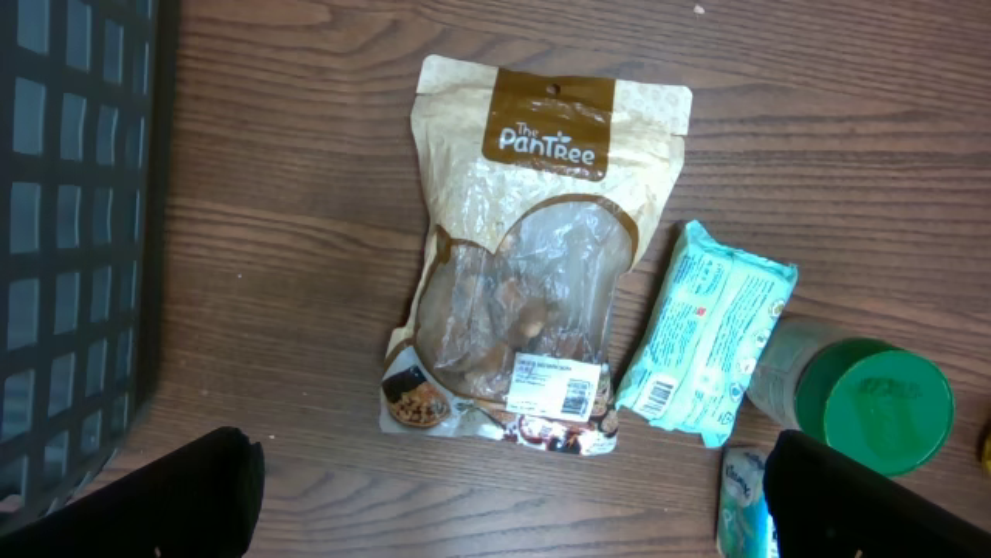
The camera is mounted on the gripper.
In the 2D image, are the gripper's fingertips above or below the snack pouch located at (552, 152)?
Below.
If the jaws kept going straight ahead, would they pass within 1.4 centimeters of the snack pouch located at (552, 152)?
Nope.
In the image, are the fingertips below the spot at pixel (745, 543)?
Nope.
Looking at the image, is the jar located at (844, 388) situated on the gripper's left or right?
right
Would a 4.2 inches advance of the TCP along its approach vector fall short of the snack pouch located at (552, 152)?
Yep.
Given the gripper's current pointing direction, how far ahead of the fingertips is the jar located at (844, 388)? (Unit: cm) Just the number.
12.5
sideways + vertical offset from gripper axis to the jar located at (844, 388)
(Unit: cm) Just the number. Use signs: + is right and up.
[16.9, -8.2]
